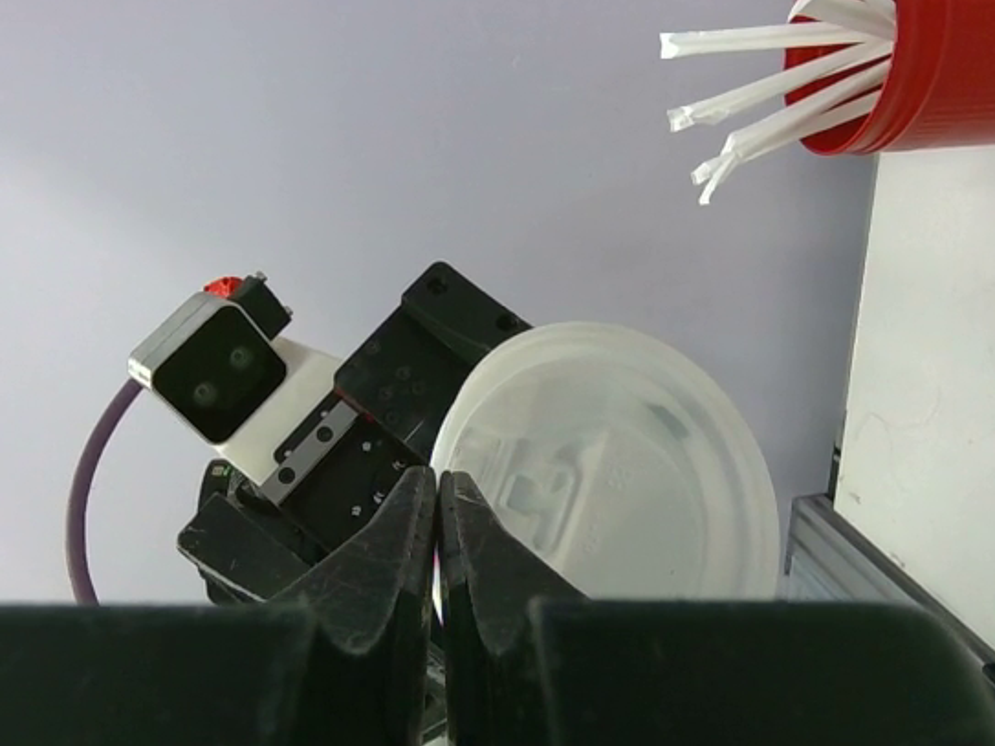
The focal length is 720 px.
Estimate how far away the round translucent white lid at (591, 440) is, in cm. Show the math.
Physical size ~ 9.0 cm
Endpoints: (487, 356), (775, 589)
Apparent size = sqrt((775 - 487)**2 + (589 - 356)**2) = 370 px
Distance = focal length * physical size / apparent size = 720 * 9.0 / 370 = 17.5 cm
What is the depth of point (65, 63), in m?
0.555
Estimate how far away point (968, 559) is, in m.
0.500
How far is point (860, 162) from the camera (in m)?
0.613
